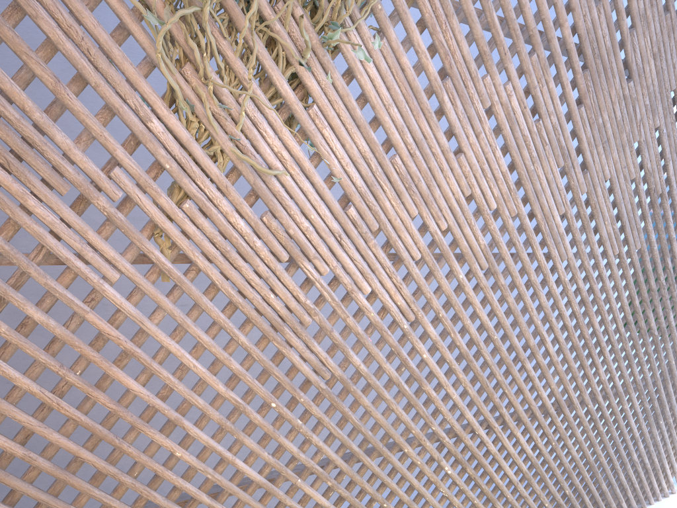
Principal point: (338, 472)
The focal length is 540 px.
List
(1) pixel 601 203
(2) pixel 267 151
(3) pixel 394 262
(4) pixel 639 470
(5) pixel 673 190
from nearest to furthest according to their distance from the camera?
(2) pixel 267 151 → (3) pixel 394 262 → (1) pixel 601 203 → (5) pixel 673 190 → (4) pixel 639 470

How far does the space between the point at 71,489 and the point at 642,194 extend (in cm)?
328

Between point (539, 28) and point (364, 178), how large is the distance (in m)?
2.65

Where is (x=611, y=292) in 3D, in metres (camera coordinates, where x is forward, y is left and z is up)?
(2.75, -1.38, 0.91)

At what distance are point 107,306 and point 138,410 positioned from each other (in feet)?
1.83

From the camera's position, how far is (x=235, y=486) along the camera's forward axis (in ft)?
6.07

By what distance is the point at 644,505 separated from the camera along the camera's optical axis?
3894mm

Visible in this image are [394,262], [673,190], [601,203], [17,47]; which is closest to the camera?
[17,47]

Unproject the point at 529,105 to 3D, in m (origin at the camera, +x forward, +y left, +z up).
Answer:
(3.50, -1.23, 2.36)

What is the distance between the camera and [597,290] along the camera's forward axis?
268 cm

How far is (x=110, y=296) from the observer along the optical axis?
1424 mm

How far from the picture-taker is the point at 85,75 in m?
1.24

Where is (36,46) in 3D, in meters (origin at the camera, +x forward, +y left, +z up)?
(2.26, 1.26, 1.77)

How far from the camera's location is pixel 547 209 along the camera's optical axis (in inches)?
89.5

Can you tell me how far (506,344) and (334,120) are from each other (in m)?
2.85

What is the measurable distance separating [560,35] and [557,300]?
7.17 ft

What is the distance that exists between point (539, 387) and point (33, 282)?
2.47 metres

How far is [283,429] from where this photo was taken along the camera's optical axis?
11.4 ft

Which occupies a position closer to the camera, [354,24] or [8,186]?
[8,186]

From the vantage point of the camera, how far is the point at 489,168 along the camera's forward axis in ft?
6.65

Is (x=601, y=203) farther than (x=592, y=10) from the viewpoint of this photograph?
Yes

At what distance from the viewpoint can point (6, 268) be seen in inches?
97.8

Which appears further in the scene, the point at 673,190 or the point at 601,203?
the point at 673,190
